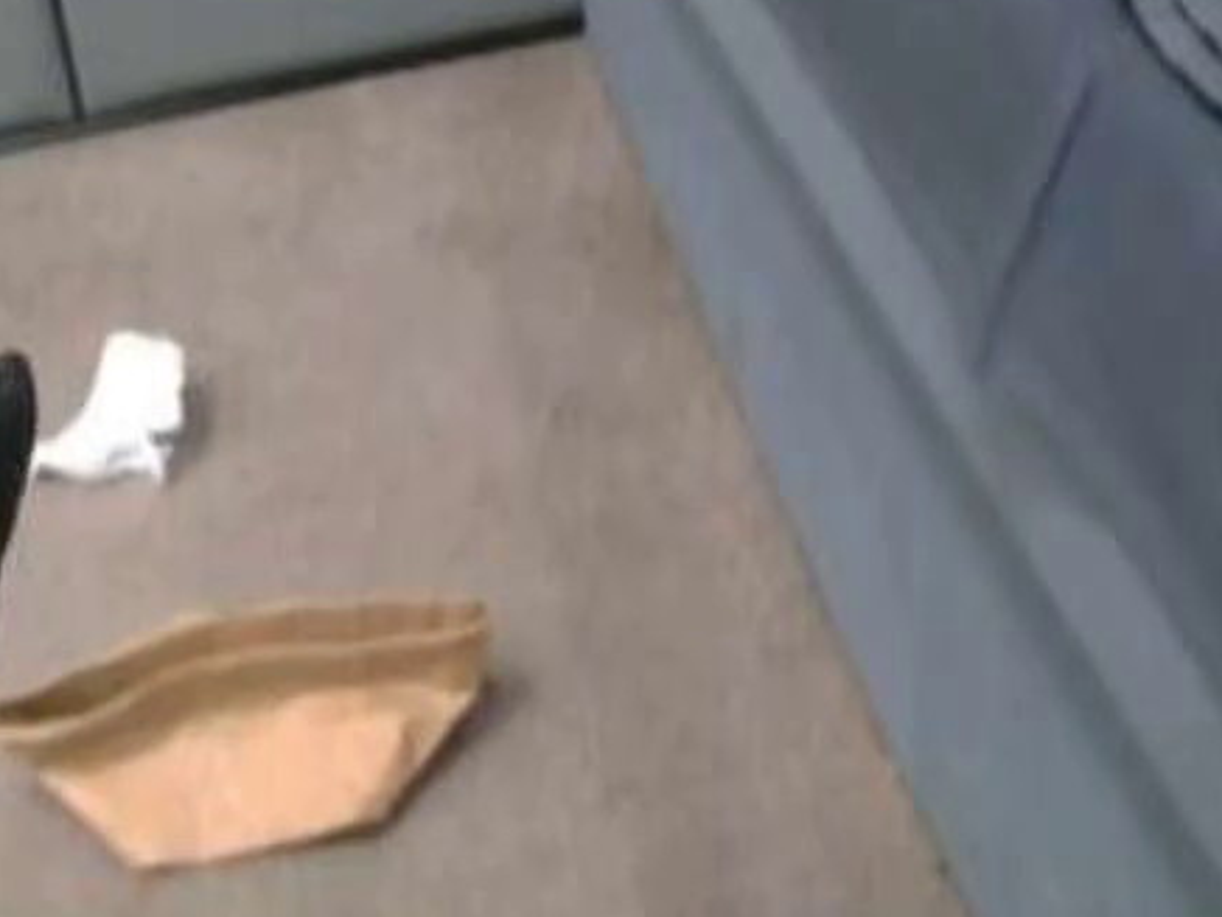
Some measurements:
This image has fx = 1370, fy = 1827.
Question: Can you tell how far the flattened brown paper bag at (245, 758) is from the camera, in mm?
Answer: 601 millimetres or so.

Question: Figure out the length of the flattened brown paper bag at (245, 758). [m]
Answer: That's around 0.205 metres.

